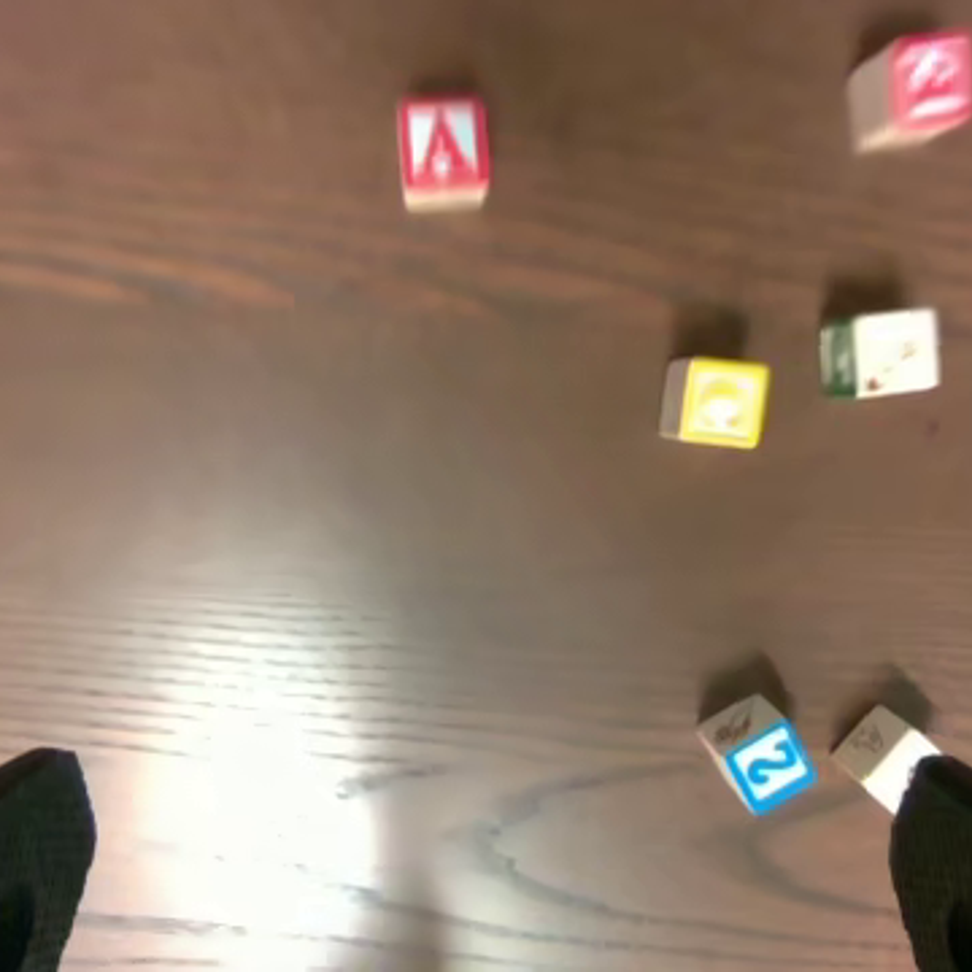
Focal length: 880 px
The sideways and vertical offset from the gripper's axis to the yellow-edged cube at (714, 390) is 83 mm to the right and 36 mm down.
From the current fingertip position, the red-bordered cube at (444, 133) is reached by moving 14 mm to the left, 49 mm up and 250 mm forward.
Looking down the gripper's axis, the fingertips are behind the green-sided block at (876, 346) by 240 mm.
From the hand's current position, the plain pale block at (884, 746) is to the right.
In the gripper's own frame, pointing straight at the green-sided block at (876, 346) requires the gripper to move down.
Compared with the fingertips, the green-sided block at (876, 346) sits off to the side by 144 mm to the right.
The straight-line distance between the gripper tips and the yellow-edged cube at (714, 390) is 248 mm.
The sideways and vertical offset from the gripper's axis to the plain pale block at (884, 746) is 160 mm to the right and 174 mm down.
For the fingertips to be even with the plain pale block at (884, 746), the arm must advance 197 mm.
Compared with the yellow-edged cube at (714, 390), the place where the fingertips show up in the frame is lower.
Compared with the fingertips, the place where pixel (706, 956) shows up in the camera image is lower.
